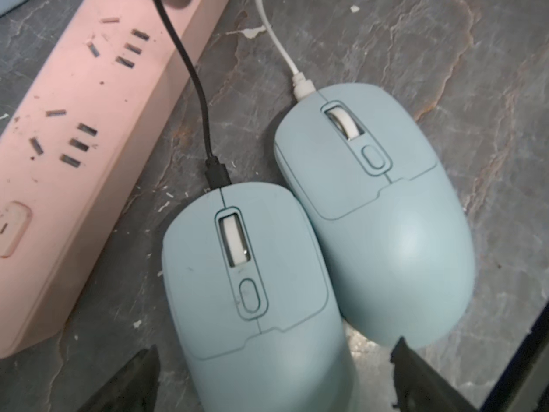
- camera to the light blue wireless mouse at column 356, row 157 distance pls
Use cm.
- I'd estimate 11.2 centimetres.
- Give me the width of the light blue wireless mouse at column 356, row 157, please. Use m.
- Best guess: 0.053 metres.
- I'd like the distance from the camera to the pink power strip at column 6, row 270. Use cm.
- Its depth is about 10.4 centimetres.
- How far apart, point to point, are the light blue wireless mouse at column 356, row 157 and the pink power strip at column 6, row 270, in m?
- I'd say 0.132 metres.
